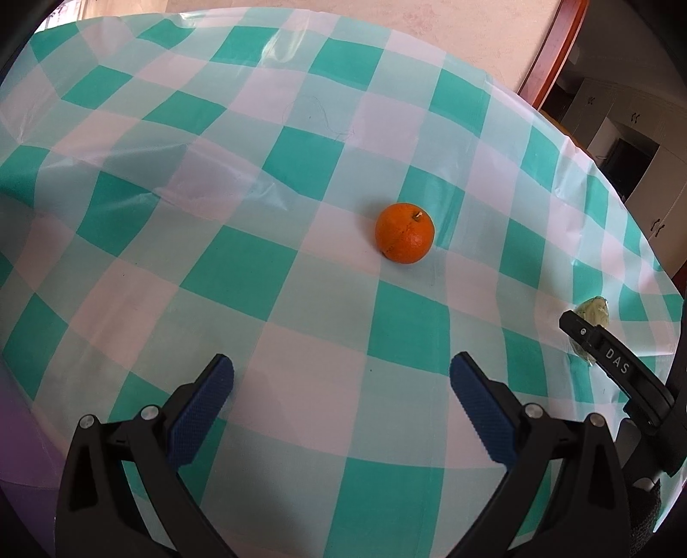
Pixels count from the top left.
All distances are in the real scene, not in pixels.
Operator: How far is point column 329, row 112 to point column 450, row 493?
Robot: 286 mm.
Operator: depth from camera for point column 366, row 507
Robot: 90 mm.
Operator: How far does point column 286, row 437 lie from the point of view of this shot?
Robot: 104 mm.
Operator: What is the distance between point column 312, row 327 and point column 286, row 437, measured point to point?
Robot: 61 mm.
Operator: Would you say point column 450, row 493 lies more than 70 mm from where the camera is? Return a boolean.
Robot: True
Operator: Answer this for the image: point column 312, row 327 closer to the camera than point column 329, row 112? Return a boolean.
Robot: True
